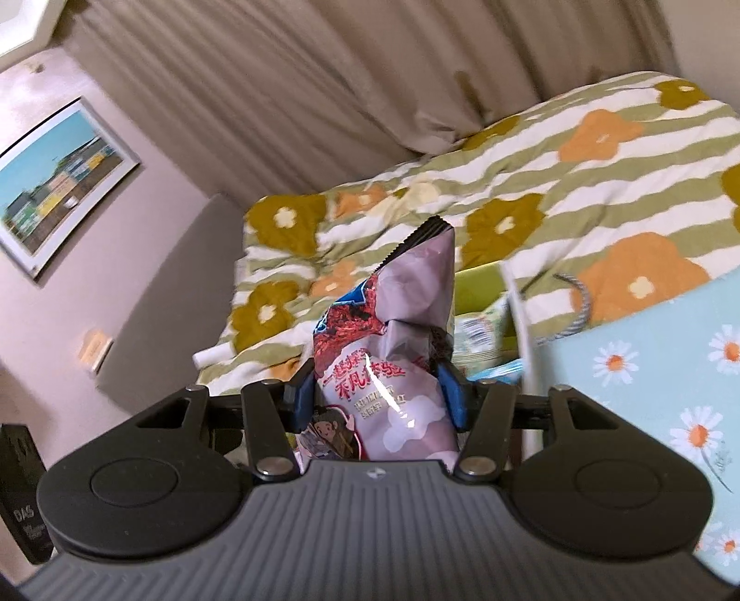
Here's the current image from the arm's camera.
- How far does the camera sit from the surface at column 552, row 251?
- roughly 0.635m
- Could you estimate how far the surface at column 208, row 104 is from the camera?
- roughly 1.218m
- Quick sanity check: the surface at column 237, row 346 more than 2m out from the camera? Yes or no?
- no
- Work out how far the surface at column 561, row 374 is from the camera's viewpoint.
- roughly 0.328m
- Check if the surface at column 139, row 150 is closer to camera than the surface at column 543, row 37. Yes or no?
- no
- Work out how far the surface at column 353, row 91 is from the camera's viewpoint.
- roughly 1.127m
